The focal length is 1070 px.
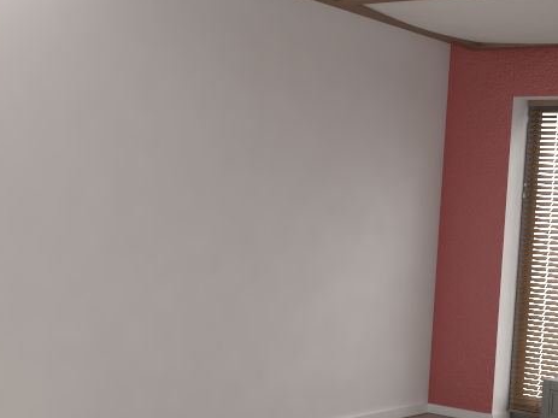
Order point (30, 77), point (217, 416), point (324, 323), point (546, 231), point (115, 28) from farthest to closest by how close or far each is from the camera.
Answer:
1. point (546, 231)
2. point (324, 323)
3. point (217, 416)
4. point (115, 28)
5. point (30, 77)

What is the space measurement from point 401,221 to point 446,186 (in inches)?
19.8

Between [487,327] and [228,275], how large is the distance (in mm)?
2029

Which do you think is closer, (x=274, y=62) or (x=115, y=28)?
(x=115, y=28)

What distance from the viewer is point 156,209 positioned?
520 centimetres

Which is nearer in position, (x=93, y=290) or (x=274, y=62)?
(x=93, y=290)

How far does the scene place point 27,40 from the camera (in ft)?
15.3

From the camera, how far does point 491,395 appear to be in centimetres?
672

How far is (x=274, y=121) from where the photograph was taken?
5797mm

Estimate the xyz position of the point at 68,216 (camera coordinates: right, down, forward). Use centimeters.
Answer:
(-91, 4, 483)

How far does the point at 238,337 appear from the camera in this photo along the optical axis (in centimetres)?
565

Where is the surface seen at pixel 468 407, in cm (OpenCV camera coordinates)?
(123, 130, 683)

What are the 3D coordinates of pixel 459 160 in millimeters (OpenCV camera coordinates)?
(1183, -319, 6963)

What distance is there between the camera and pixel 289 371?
598 cm

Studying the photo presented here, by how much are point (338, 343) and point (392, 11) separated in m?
1.95

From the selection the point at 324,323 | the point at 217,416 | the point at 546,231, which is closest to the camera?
the point at 217,416

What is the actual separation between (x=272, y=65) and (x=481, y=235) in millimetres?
1933

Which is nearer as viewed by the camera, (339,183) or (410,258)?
(339,183)

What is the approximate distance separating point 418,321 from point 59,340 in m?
2.82

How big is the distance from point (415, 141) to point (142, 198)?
2263mm

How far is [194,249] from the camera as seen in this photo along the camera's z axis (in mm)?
5398

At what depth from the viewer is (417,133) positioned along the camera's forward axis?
22.4 ft

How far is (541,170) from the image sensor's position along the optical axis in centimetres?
677
